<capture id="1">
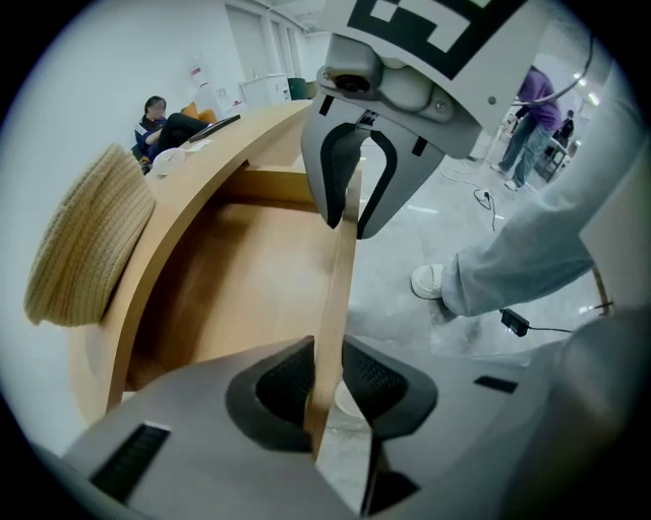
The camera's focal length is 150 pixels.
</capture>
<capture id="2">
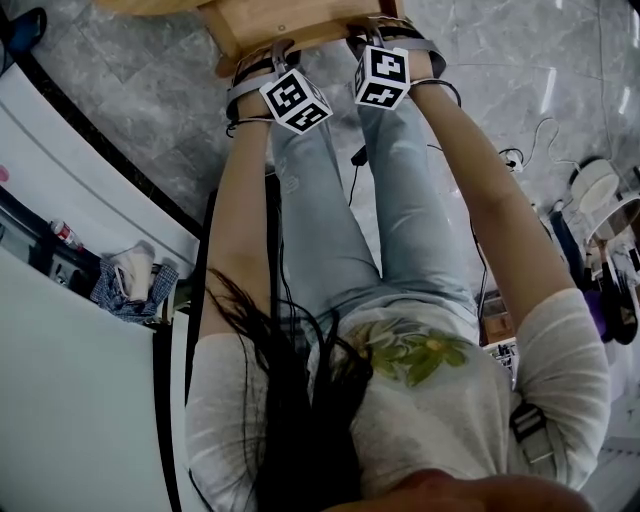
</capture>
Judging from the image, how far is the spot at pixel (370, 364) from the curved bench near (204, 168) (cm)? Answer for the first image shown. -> 27.0 cm
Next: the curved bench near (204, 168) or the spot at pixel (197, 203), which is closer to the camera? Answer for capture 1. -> The spot at pixel (197, 203)
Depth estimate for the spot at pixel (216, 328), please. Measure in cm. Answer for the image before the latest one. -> 14.7 cm
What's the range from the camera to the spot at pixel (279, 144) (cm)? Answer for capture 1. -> 26.1 cm
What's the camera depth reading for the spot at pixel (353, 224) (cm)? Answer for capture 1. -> 13.6 cm
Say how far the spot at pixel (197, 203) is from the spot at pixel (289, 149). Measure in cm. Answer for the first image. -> 28.3 cm
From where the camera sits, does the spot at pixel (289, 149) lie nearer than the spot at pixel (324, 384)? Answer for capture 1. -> No
